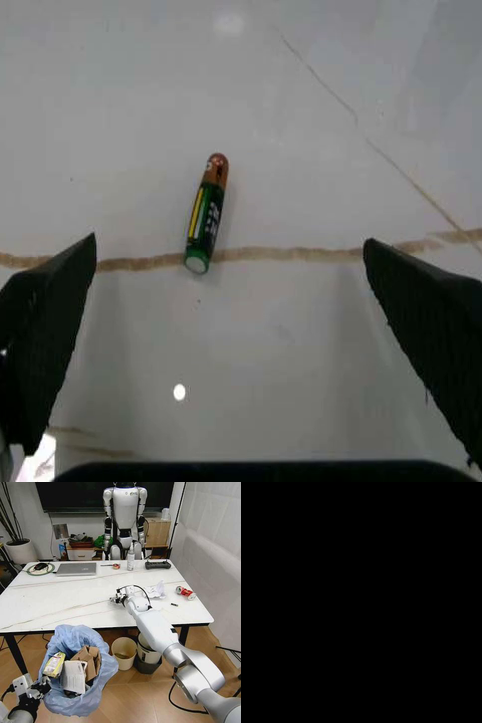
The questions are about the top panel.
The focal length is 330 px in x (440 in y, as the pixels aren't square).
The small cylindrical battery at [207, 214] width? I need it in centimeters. 1.2cm
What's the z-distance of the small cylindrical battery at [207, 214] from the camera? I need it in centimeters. 12.7cm
